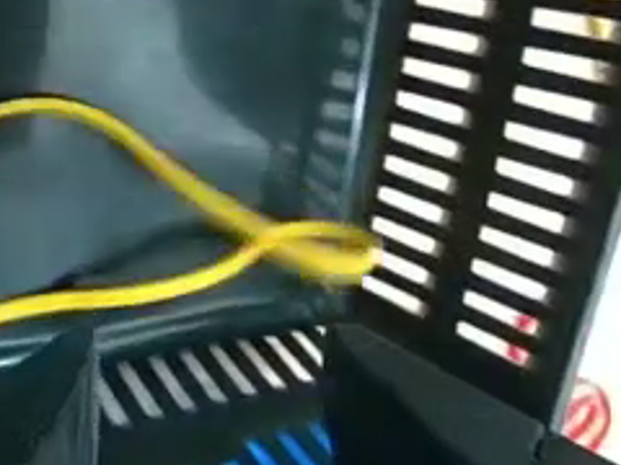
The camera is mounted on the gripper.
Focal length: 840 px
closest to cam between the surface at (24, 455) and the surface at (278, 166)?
The surface at (24, 455).
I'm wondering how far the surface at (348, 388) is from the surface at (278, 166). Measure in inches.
Around 3.1 inches.
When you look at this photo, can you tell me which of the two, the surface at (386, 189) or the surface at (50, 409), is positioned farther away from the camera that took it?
The surface at (386, 189).
